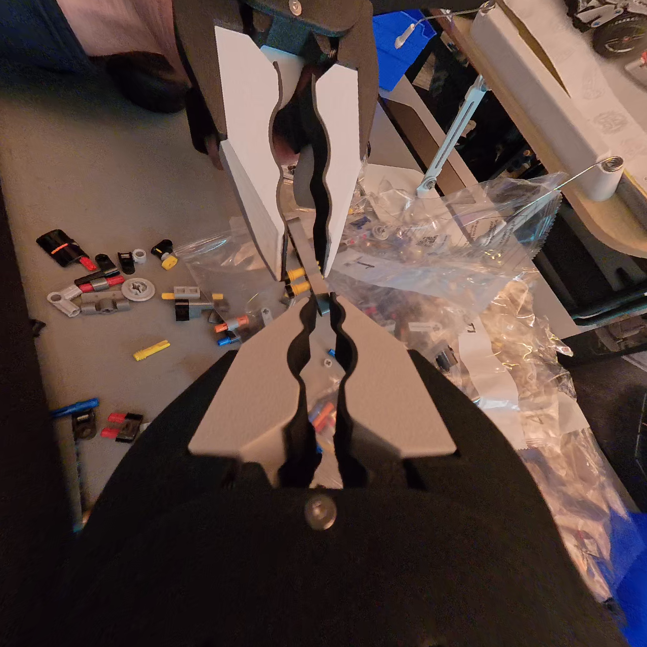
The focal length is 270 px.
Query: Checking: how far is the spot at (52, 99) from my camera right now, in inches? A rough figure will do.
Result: Its depth is about 9 in.
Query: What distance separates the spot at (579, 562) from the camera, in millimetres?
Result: About 228 mm.
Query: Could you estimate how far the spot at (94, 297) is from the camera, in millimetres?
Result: Roughly 174 mm.
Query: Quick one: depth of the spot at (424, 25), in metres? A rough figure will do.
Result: The depth is 0.46 m.
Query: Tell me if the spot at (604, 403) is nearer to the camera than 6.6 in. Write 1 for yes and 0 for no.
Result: 0
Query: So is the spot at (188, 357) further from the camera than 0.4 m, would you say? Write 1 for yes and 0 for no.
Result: 0
